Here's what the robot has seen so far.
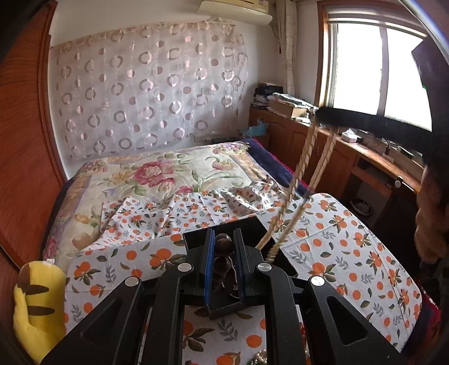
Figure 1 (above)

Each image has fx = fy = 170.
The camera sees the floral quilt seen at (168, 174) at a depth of 101cm.
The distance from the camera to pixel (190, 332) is 17cm.
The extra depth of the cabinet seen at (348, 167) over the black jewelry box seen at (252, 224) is 81cm.
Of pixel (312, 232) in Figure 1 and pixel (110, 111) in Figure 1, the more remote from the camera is pixel (110, 111) in Figure 1.
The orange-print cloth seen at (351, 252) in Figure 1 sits 28cm from the camera.
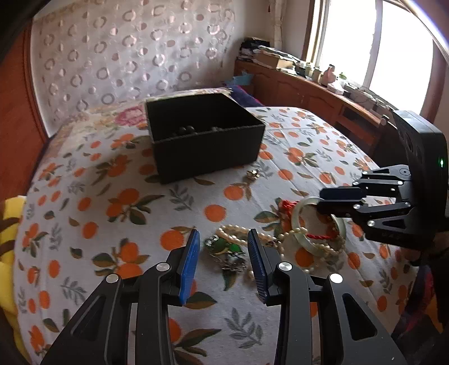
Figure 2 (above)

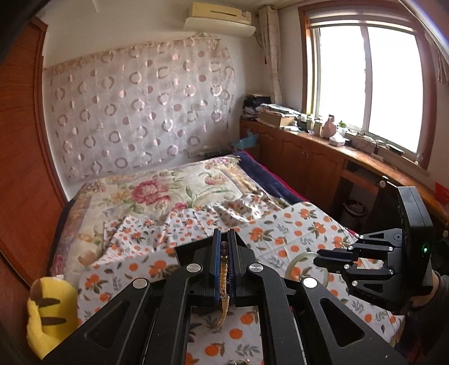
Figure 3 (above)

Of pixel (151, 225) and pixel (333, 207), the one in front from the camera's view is pixel (151, 225).
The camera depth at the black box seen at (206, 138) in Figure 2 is 16cm.
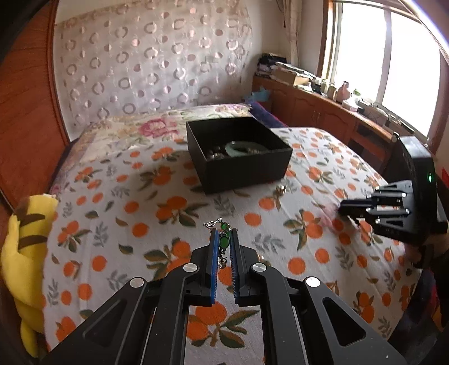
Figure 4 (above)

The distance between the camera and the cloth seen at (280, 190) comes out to 24cm.
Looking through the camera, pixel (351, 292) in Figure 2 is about 5cm away.
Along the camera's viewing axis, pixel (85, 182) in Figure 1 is 83cm out.
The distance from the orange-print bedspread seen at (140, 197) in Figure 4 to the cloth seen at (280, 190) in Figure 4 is 20cm.
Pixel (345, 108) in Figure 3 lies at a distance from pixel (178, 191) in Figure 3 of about 181cm.
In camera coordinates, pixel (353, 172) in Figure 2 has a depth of 25cm.
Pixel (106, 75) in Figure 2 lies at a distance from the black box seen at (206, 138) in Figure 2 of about 200cm.
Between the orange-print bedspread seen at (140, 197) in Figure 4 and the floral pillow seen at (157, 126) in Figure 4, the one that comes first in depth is the orange-print bedspread.
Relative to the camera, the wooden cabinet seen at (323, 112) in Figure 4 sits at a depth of 122cm.
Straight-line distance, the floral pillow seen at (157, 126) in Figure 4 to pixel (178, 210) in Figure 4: 99cm.
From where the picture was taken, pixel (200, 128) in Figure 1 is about 201cm away.
